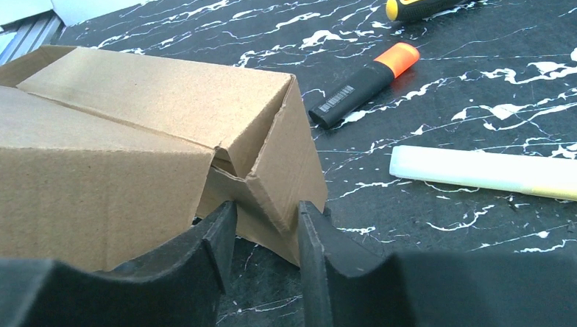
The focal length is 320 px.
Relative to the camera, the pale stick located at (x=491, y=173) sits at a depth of 18.8cm.
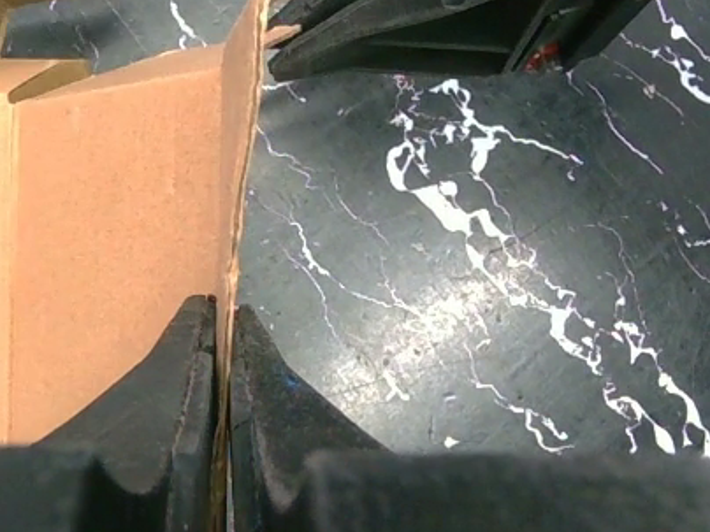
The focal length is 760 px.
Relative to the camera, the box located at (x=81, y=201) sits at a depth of 18.9cm.
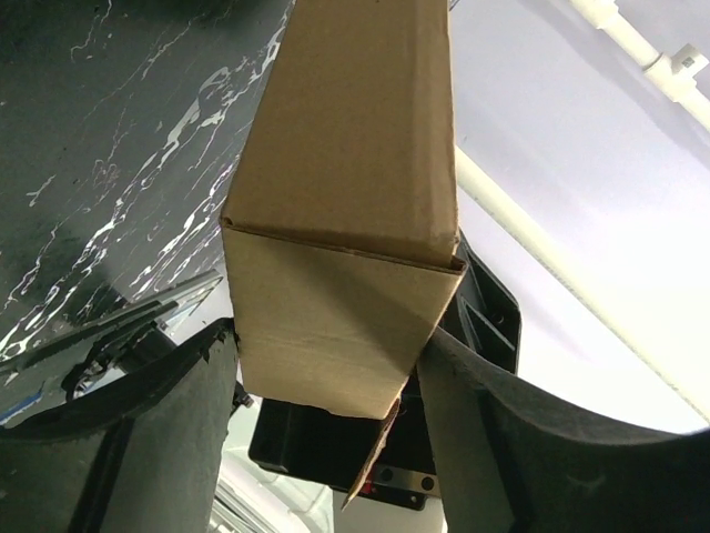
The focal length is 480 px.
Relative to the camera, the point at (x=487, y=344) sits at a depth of 22.6cm.
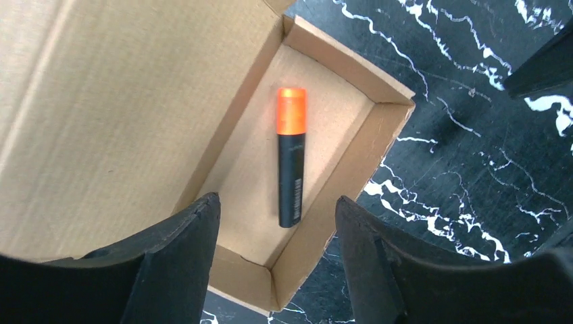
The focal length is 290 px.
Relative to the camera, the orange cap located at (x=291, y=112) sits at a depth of 20.2cm.
